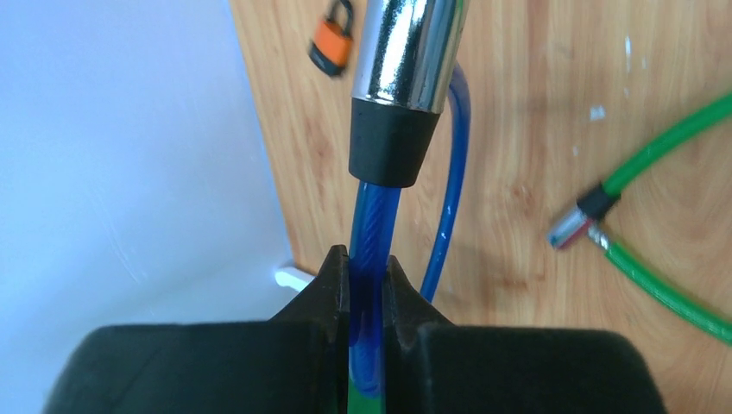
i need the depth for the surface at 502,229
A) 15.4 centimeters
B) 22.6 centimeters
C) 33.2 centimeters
C) 33.2 centimeters
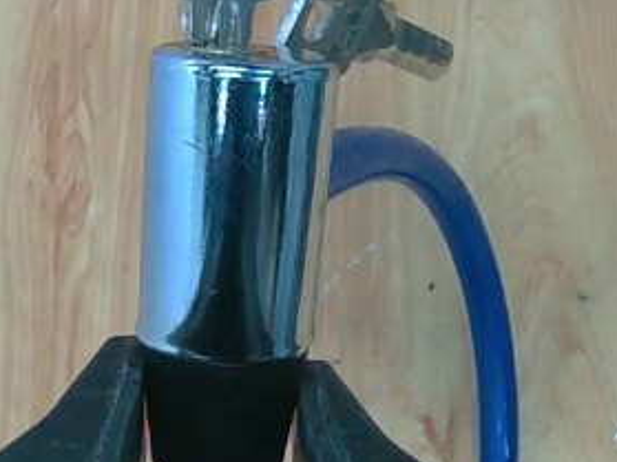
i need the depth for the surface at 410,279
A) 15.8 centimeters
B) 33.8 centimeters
B) 33.8 centimeters
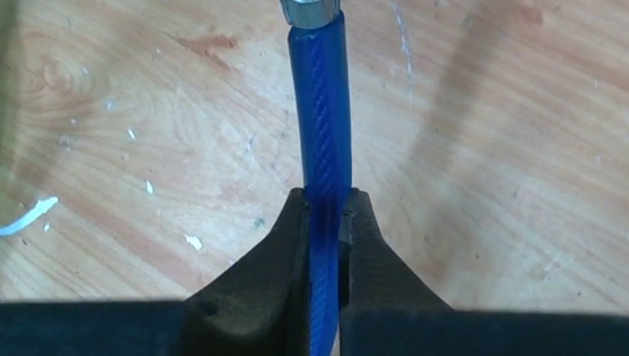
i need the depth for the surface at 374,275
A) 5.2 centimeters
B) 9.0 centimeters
B) 9.0 centimeters
